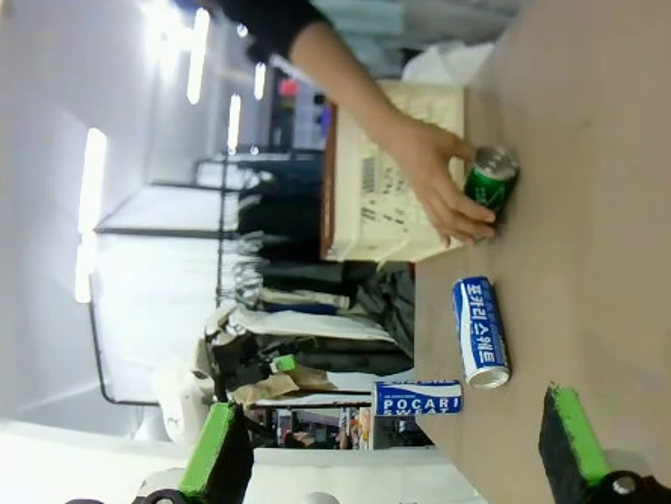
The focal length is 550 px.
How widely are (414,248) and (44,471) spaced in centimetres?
168.7

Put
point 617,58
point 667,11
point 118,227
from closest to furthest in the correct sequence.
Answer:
1. point 667,11
2. point 617,58
3. point 118,227

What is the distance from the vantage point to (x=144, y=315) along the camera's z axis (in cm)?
248.5

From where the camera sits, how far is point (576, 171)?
458mm

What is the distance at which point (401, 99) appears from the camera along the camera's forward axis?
789 millimetres

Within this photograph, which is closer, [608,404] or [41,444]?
[608,404]

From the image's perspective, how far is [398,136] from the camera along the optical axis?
0.656 m

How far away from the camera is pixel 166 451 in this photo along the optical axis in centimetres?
188.1

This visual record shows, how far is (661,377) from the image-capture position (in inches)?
12.51

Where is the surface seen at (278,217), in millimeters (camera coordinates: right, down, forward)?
(-210, -128, 2027)

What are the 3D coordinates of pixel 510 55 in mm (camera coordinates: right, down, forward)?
(215, -245, 632)

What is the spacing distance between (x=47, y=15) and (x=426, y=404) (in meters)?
2.854

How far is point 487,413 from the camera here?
677 millimetres

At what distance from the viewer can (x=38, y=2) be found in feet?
7.956

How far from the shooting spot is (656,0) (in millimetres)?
318

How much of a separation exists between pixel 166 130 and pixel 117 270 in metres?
2.022

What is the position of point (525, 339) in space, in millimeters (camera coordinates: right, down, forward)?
(205, 96, 569)

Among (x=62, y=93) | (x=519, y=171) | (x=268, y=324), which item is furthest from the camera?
(x=62, y=93)

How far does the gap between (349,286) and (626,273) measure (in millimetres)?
1722

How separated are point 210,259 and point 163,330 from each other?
432 mm

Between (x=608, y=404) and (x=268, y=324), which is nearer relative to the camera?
(x=608, y=404)

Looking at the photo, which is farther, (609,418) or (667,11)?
(609,418)

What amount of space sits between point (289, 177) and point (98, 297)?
1.166m
